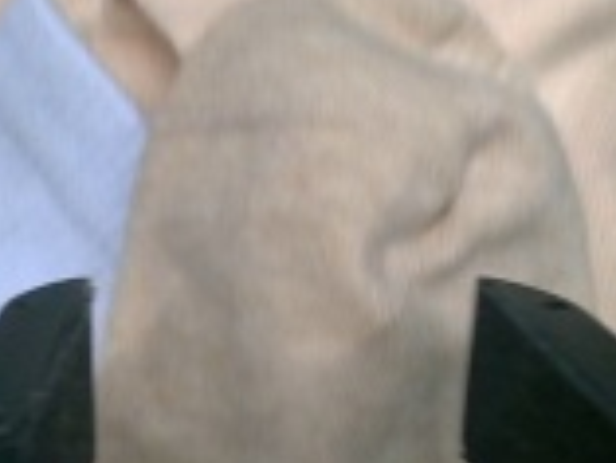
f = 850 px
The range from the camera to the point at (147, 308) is 0.116 m.
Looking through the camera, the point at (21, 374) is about 0.076 m away.
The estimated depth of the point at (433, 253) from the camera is 0.118 m.
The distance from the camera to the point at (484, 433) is 0.091 m.
